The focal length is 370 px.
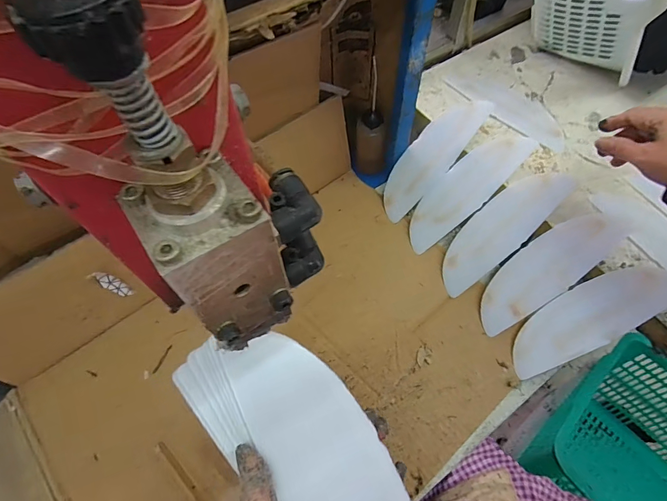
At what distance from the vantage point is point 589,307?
44.6cm

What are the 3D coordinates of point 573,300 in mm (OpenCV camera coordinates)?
(303, 63, 453)

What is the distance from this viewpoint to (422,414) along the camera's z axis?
424mm

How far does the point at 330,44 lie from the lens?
1.627 feet

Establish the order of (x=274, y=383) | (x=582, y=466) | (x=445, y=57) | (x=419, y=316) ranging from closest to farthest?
(x=274, y=383)
(x=419, y=316)
(x=445, y=57)
(x=582, y=466)

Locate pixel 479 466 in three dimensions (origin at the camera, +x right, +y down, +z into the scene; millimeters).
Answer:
(190, 278, 463)

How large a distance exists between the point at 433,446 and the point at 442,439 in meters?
0.013

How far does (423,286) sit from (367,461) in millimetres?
304

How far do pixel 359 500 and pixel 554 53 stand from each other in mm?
765

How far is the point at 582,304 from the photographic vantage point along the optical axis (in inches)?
17.70

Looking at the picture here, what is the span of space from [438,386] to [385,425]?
0.203 metres

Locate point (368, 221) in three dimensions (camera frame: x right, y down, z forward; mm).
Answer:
(55, -44, 570)

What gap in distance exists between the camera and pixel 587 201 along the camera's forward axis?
1.664ft

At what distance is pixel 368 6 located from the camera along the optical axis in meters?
0.461

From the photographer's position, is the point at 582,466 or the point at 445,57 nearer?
the point at 445,57

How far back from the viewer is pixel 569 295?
455 mm

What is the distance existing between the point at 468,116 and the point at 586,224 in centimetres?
23.3

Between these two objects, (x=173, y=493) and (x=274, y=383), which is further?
(x=173, y=493)

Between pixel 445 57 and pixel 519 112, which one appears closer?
pixel 519 112

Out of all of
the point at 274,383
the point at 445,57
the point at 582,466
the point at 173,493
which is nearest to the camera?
the point at 274,383

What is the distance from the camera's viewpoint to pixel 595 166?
541mm

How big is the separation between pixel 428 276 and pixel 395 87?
0.255 m

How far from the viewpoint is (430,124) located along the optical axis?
592mm
